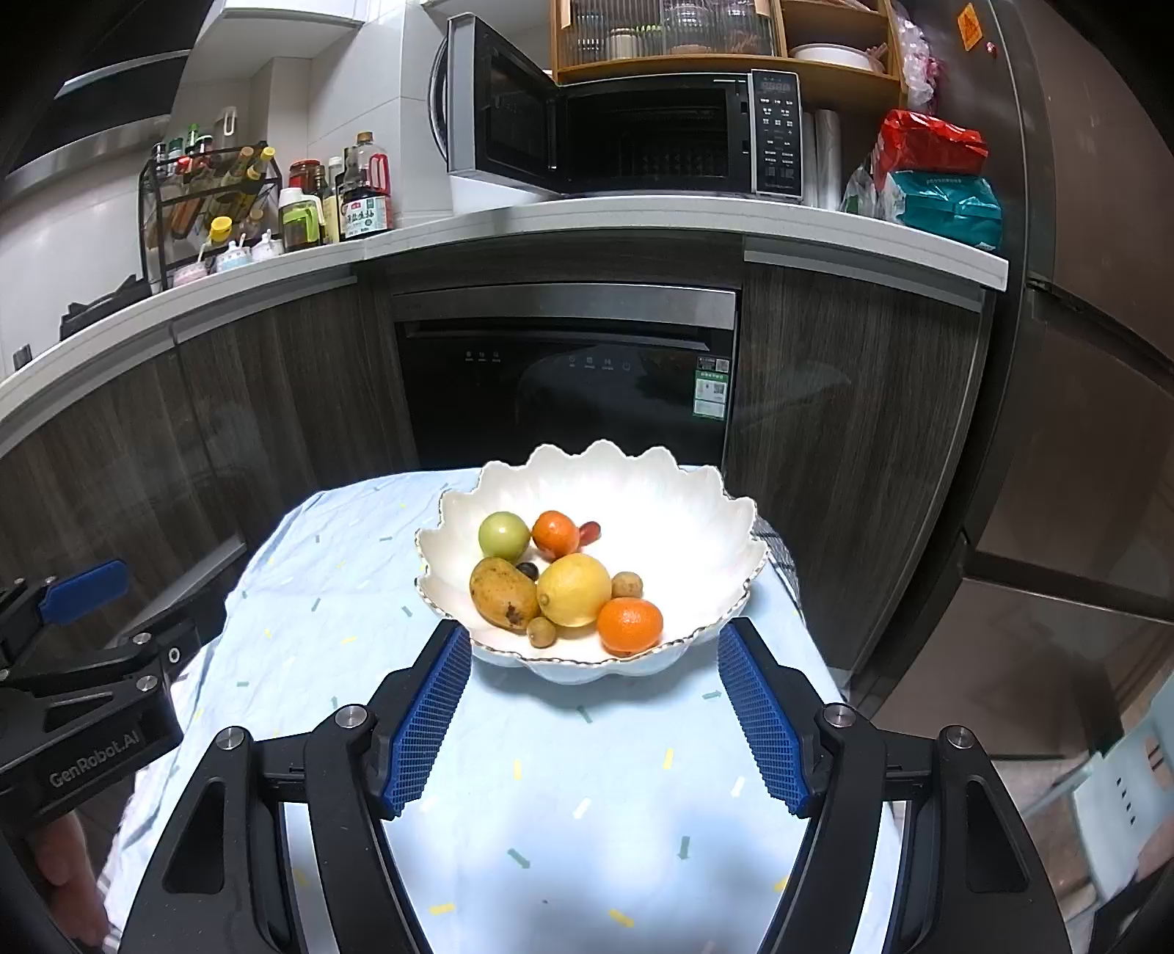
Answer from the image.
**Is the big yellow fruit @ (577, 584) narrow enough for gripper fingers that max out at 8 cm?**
yes

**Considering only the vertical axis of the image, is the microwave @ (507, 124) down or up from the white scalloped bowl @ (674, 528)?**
up

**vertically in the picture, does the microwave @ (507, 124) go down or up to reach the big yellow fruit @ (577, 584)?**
down

